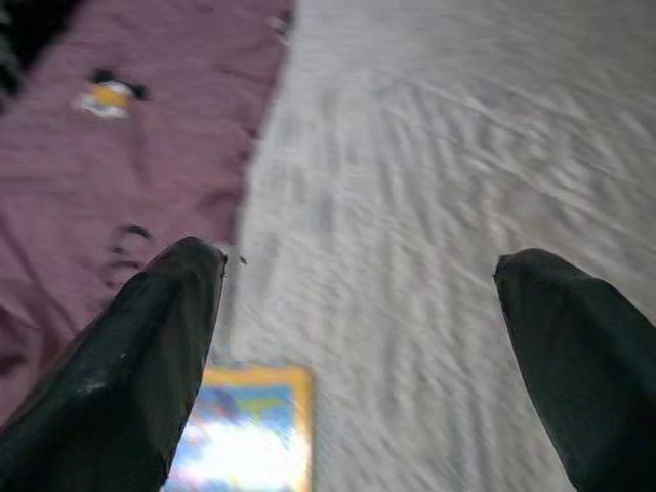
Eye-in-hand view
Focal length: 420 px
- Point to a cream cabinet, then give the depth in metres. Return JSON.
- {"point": null, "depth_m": null}
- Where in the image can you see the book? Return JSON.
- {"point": [247, 442]}
